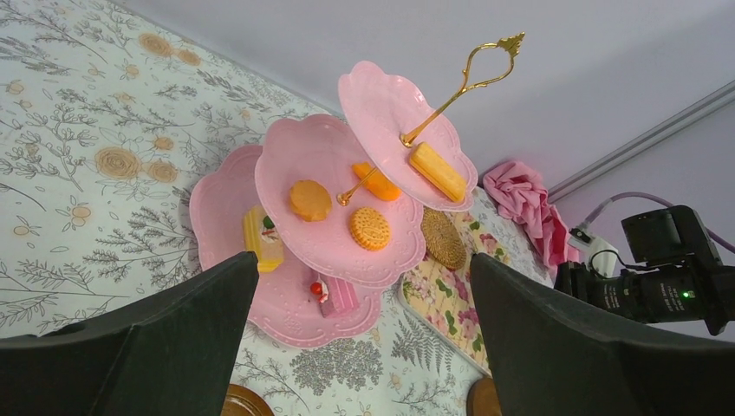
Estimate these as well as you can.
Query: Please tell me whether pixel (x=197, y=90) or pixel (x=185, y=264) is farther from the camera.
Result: pixel (x=197, y=90)
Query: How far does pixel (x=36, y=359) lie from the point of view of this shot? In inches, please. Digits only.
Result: 2.0
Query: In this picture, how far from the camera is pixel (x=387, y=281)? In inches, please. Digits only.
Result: 14.0
